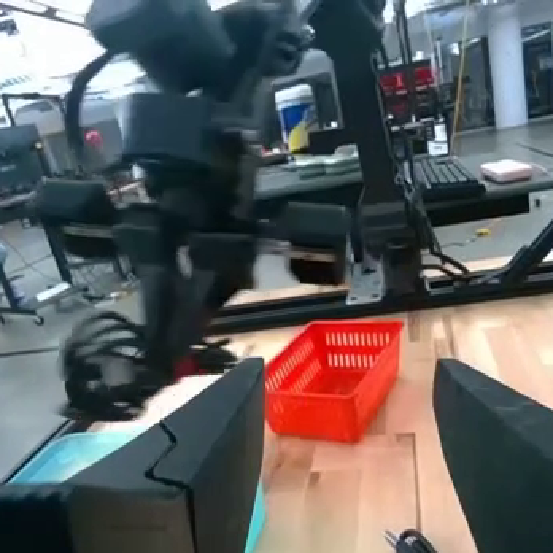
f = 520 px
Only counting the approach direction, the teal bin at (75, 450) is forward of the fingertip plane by 0.276 metres.
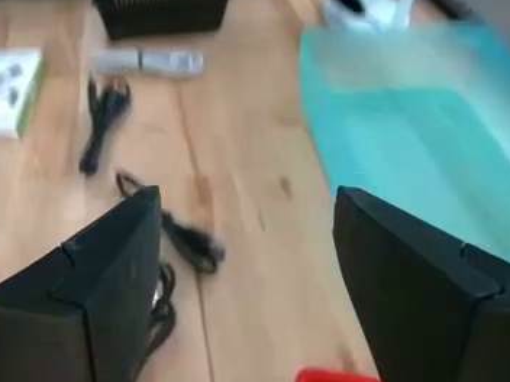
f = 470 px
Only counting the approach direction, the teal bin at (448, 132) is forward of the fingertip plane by 0.302 metres.
